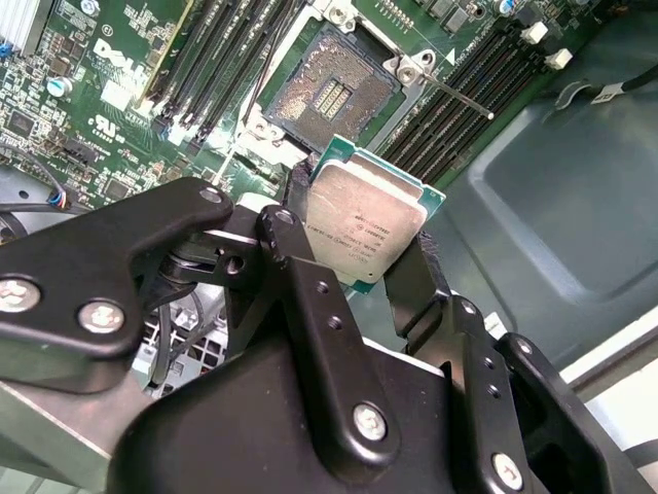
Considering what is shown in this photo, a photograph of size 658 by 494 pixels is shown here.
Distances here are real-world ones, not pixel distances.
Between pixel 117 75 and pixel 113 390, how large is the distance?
0.203 meters

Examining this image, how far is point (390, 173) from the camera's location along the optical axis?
0.460 feet

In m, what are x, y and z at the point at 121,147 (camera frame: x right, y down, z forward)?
(-0.119, -0.056, 0.233)

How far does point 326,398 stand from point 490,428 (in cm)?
3.4

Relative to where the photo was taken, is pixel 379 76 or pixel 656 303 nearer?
pixel 656 303

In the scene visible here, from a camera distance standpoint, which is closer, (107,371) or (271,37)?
(107,371)

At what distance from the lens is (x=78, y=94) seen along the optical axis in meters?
0.216

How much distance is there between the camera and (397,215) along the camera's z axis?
0.471 ft

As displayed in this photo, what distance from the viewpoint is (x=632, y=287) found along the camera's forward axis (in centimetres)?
13.4

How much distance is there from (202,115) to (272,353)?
7.21 inches

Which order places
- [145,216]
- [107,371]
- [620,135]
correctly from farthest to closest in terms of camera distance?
1. [620,135]
2. [145,216]
3. [107,371]

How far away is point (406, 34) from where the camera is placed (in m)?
0.208

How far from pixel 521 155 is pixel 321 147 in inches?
4.38

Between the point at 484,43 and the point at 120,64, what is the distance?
189 millimetres

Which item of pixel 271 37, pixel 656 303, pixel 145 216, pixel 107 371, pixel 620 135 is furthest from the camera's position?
pixel 271 37

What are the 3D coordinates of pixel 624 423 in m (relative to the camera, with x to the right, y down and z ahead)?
(0.229, 0.137, 0.310)

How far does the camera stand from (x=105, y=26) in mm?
200

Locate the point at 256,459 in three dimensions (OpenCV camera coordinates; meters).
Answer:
(-0.010, 0.030, 0.056)

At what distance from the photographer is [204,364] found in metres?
0.304

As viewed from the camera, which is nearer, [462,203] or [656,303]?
[656,303]

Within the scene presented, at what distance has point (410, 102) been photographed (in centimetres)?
22.5

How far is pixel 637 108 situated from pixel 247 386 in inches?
7.83

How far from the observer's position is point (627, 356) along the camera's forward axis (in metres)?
0.124
